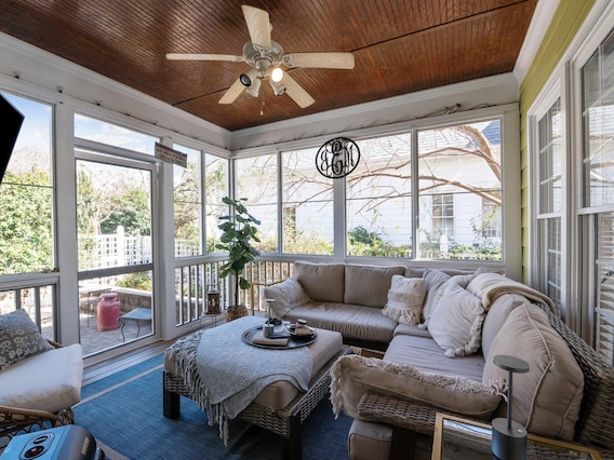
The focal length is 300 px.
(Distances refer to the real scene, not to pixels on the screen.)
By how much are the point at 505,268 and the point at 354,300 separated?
1622 mm

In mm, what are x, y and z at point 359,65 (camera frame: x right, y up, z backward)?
(508, 1613, -2935)

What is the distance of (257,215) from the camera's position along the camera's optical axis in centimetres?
478

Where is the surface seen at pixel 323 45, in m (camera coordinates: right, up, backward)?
(0.14, 1.59, -2.58)

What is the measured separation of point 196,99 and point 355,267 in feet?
9.22

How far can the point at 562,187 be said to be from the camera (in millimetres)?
1926

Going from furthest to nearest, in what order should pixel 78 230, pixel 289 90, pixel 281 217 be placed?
1. pixel 281 217
2. pixel 78 230
3. pixel 289 90

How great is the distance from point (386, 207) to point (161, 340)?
10.7 ft

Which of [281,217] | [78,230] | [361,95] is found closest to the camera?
[78,230]

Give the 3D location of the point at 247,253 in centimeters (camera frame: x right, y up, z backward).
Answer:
(-83, -32, -408)

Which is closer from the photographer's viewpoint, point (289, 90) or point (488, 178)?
point (289, 90)

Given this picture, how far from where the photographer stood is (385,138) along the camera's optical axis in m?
3.83

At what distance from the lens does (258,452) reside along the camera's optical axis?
1819mm

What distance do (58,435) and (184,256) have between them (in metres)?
3.13

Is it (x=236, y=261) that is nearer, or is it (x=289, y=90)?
(x=289, y=90)

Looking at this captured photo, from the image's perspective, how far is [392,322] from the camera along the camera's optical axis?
287cm

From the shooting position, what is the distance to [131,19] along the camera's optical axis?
2.20 metres

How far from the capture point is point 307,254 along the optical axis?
4.36 meters

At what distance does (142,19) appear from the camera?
220 centimetres

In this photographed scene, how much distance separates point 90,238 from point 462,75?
4.21 meters

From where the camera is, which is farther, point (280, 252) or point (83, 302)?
point (280, 252)

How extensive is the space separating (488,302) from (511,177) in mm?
1774

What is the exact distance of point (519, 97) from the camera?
3159mm
